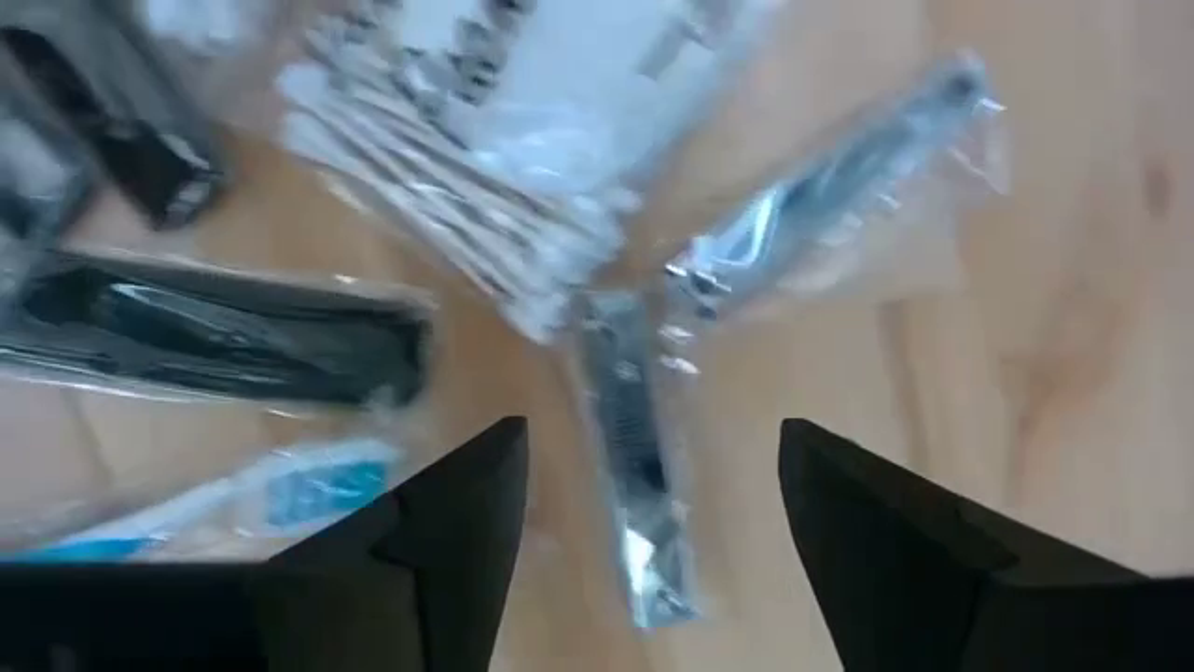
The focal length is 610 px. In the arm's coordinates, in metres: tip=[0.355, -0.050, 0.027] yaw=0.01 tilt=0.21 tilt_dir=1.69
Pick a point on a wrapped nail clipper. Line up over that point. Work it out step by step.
Wrapped nail clipper: pixel (627, 458)
Going straight down, the gripper lands at: (644, 393)
Offset right in the picture ≈ -0.004 m
Offset up in the picture ≈ -0.016 m
Picture right, in the arm's axes = (cos(yaw), sin(yaw)) = (cos(0.01), sin(0.01)) = (1.000, 0.010)
Picture up, in the arm's axes = (-sin(yaw), cos(yaw)) = (-0.010, 1.000)
Move = offset right · picture right + offset up · picture up = -0.004 · (1.000, 0.010) + (-0.016) · (-0.010, 1.000) = (-0.004, -0.016) m
New position = tip + move = (0.355, -0.050) + (-0.004, -0.016) = (0.351, -0.066) m
Distance to move = √((-0.004)² + (-0.016)²) = 0.016 m
Lined up already (within 0.02 m)? 0.016 < 0.02, so yes
